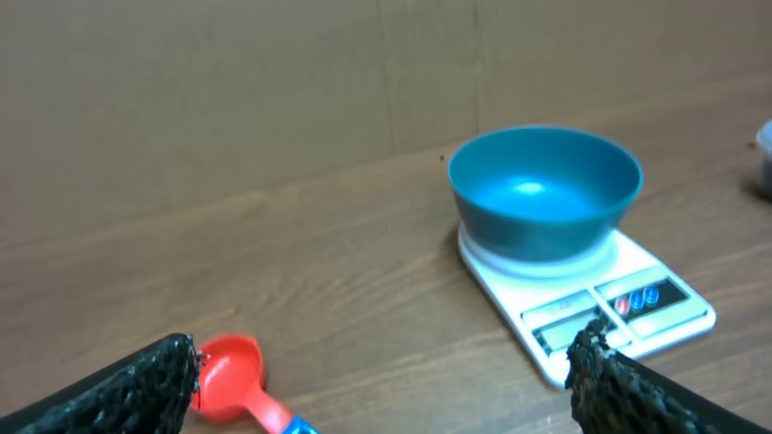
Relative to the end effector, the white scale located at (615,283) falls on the right.
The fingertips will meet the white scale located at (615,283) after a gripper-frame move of 0.202 m to the right, 0.132 m down and 0.213 m forward.
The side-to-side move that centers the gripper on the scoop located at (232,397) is 0.124 m to the left.
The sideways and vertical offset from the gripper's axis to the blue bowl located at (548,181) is 0.178 m to the right and 0.082 m down.
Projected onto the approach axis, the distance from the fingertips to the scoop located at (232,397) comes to 0.145 m.
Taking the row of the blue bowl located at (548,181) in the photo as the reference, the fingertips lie below it.
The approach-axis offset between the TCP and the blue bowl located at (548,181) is 0.336 m.
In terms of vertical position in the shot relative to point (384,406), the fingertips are further up.
